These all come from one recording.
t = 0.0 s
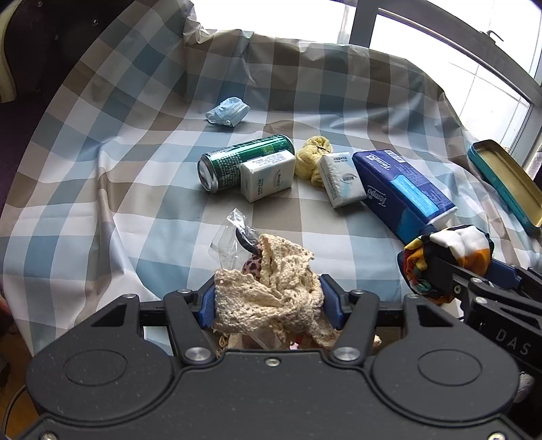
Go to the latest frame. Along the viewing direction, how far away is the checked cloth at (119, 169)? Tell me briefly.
Roughly 37 centimetres from the viewpoint.
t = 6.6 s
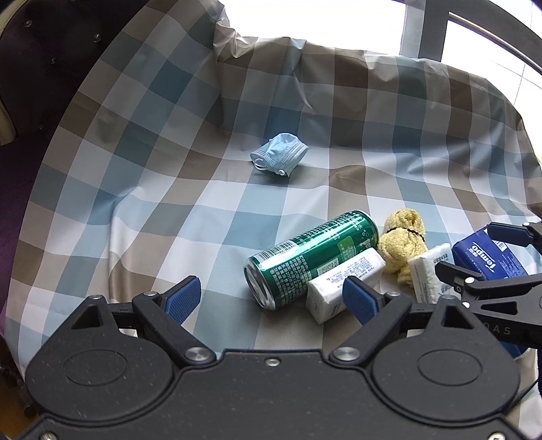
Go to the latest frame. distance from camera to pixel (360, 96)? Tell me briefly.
About 41 centimetres.
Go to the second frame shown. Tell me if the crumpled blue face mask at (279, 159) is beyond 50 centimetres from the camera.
no
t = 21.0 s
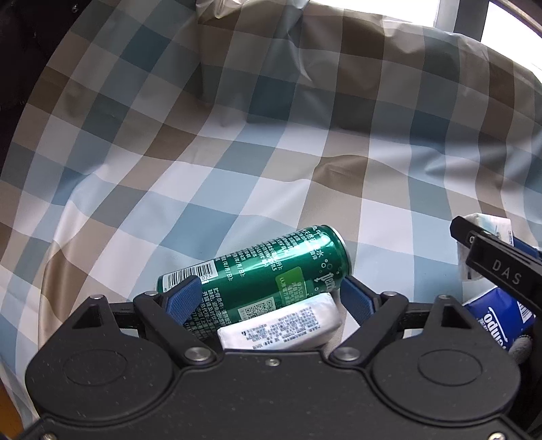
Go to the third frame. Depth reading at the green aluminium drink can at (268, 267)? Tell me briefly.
Approximately 17 centimetres.
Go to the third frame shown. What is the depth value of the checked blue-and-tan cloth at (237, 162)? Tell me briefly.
The checked blue-and-tan cloth at (237, 162) sits about 32 centimetres away.
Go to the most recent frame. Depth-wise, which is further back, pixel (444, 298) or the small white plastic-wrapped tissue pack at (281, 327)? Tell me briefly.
The small white plastic-wrapped tissue pack at (281, 327), by depth.
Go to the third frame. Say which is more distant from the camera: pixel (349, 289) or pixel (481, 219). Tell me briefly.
Probably pixel (481, 219).
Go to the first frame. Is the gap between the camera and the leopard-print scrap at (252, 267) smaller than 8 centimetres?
no
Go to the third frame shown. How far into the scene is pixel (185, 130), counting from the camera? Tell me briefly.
Maybe 36 centimetres.
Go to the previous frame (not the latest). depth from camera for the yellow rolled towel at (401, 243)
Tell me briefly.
25 centimetres from the camera.
